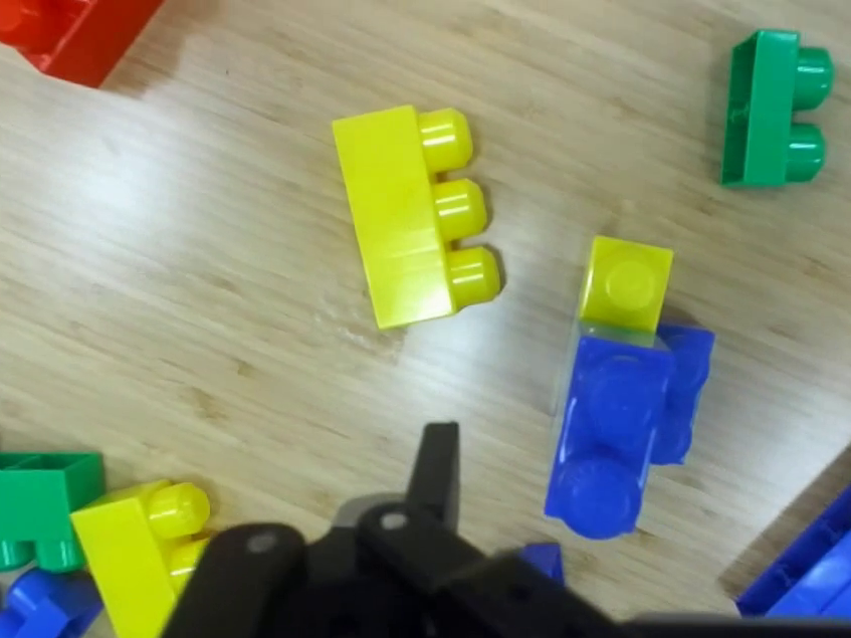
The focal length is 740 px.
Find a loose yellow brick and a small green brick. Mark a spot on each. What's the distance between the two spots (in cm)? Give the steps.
Loose yellow brick: pixel (392, 221), depth ≈ 33.2 cm
Small green brick: pixel (764, 115), depth ≈ 31.4 cm
Gap in the image plane ≈ 16.7 cm
Depth gap = 33.2 − 31.4 = 1.8 cm
Straight-line distance = √(gap in the image plane² + depth gap²) = √(16.7² + 1.8²) = 16.8 cm
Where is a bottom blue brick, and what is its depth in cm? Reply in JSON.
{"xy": [689, 389], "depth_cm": 32.5}
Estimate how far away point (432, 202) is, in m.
0.33
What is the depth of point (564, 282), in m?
0.36
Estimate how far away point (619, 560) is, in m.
0.39
